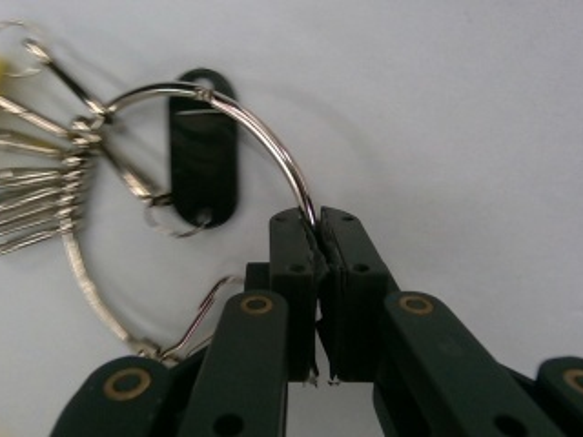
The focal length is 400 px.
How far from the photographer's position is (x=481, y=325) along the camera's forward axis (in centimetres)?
12.1

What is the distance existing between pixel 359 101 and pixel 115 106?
0.075 m

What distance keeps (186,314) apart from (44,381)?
0.221ft

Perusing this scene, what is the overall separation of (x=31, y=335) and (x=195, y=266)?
7.3 centimetres

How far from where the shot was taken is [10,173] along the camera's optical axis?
0.419 feet

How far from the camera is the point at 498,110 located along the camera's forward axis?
110 millimetres

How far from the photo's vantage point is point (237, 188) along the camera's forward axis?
0.122 m

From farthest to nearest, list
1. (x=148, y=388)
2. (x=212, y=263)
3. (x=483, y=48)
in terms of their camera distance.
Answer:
1. (x=212, y=263)
2. (x=483, y=48)
3. (x=148, y=388)

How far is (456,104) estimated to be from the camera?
4.36 inches

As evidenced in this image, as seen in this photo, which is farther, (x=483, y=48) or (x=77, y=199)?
(x=77, y=199)

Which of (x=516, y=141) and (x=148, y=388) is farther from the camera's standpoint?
(x=516, y=141)

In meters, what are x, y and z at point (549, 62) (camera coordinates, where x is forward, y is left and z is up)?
(0.106, -0.068, 0.041)

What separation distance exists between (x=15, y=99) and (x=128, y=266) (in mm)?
68

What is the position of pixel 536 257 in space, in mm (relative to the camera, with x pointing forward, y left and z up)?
(115, -70, -11)

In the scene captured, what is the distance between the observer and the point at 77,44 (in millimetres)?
122

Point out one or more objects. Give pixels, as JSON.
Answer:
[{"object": "key ring", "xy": [257, 124]}]

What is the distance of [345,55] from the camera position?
11.2cm

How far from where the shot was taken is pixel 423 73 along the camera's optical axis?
0.111 m
